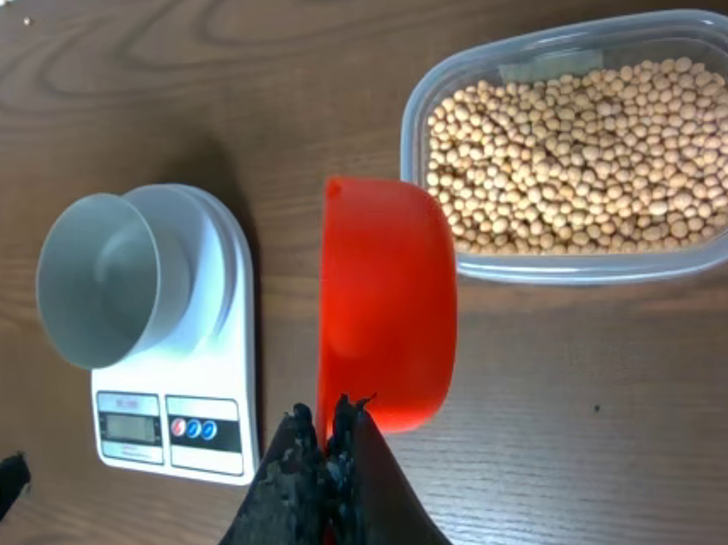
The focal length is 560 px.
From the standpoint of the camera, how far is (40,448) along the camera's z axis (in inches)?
19.14

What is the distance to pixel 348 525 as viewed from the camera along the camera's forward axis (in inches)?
2.50

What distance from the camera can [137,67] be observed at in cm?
46.9

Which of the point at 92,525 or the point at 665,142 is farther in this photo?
the point at 92,525

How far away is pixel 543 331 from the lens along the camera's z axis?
1.095 ft

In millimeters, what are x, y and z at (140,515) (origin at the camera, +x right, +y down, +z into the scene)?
(-181, 197, 437)

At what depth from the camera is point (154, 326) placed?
342mm

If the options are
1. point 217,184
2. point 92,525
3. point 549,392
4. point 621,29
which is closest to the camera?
point 621,29

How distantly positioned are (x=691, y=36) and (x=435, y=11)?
0.17m

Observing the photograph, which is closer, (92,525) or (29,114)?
(92,525)

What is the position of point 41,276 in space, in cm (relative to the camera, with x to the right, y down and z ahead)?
(-23.3, 0.3, 38.0)

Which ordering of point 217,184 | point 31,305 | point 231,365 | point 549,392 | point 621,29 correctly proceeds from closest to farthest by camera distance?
point 621,29, point 549,392, point 231,365, point 217,184, point 31,305

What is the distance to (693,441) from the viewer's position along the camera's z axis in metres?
0.30

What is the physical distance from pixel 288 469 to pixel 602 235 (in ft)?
0.79

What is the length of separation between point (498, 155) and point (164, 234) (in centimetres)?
21.5

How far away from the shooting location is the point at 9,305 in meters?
0.51

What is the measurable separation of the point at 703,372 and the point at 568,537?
0.379 feet

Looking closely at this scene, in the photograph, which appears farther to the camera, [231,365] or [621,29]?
[231,365]

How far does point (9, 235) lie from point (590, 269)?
528 mm

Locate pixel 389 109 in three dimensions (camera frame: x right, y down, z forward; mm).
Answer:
(17, -111, 377)

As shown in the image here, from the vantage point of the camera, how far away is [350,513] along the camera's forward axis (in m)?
0.07

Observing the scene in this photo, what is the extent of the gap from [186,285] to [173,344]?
1.84 inches

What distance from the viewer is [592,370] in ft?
1.06
